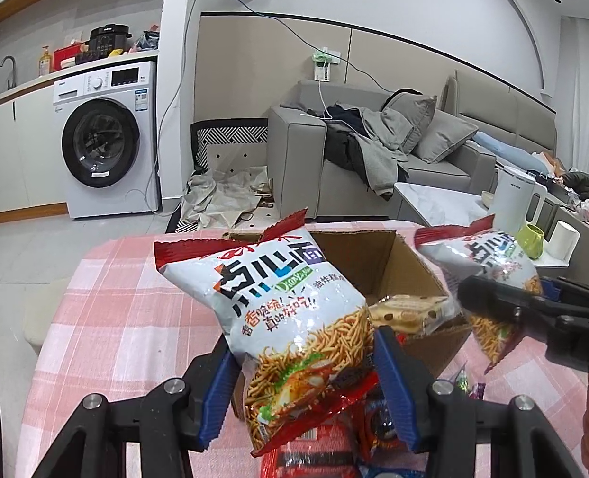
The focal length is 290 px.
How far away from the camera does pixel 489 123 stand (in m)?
2.50

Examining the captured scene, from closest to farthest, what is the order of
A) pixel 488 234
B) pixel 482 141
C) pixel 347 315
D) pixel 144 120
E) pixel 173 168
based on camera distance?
pixel 347 315 < pixel 488 234 < pixel 144 120 < pixel 173 168 < pixel 482 141

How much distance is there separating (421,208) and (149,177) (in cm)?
153.3

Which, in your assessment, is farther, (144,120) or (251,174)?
(251,174)

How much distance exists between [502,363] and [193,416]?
444mm

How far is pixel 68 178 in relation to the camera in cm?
151.0

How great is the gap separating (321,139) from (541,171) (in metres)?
2.41

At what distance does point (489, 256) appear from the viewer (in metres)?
0.18

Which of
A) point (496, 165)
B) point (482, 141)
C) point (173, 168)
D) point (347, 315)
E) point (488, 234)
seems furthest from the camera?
point (482, 141)

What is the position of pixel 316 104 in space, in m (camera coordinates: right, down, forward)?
(0.155, -1.031, 2.061)

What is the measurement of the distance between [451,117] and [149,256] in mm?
2437

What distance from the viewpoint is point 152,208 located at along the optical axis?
68.28 inches

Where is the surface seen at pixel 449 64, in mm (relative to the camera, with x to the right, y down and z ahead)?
(1527, -1800, 2259)

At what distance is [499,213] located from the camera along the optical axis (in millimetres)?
1027

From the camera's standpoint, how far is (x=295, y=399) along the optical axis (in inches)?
3.88

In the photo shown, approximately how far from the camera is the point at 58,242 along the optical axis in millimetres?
1420

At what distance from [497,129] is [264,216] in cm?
270.0

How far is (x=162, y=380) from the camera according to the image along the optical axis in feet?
0.95

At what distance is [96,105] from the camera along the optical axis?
132.6 cm

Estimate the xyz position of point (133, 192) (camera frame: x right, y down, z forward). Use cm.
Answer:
(-102.9, -30.4, 164.8)

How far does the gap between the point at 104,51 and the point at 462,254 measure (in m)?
2.34

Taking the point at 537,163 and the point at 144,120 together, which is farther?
the point at 537,163

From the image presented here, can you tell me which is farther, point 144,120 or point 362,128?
point 362,128
